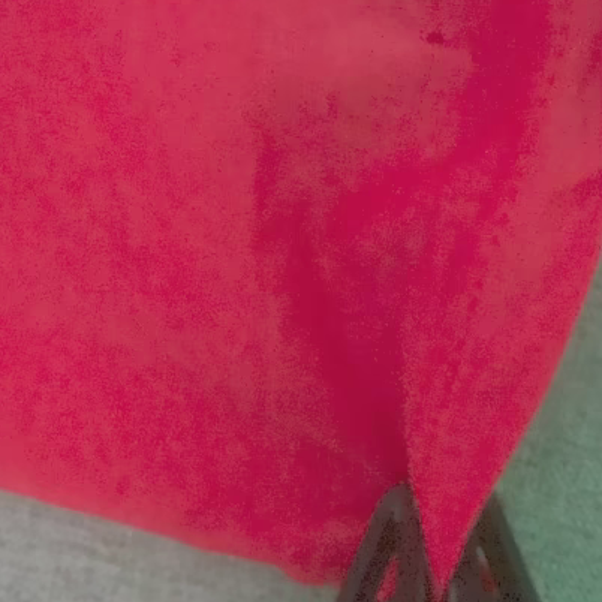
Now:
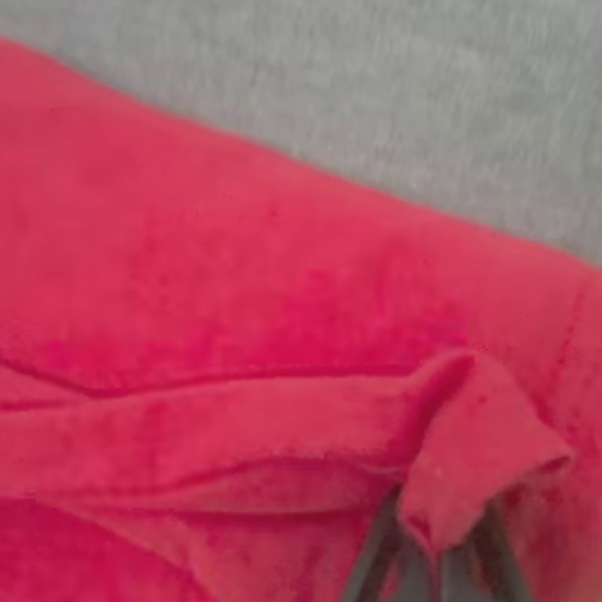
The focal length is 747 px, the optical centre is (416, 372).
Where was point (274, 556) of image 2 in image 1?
out of view
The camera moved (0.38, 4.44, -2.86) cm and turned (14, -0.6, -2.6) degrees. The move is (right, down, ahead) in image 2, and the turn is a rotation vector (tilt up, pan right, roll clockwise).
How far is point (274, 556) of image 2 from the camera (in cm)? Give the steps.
Match in image 1: out of view, so can't triangulate
Depth by eye ≈ 11.4 cm
